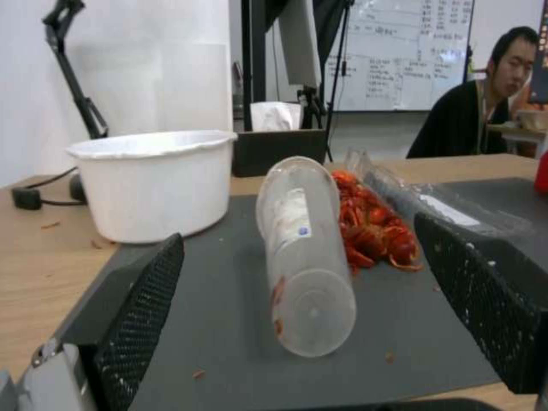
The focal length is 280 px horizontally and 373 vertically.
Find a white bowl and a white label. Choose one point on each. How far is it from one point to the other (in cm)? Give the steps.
White bowl: pixel (154, 186), depth ≈ 32.8 cm
White label: pixel (291, 220), depth ≈ 22.1 cm
Gap across the image ≈ 15.7 cm
Depth gap = 32.8 - 22.1 = 10.7 cm
Total distance = √(gap across the image² + depth gap²) = √(15.7² + 10.7²) = 19.0 cm
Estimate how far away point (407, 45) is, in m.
2.505
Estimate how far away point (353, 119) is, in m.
2.738
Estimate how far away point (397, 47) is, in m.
2.493
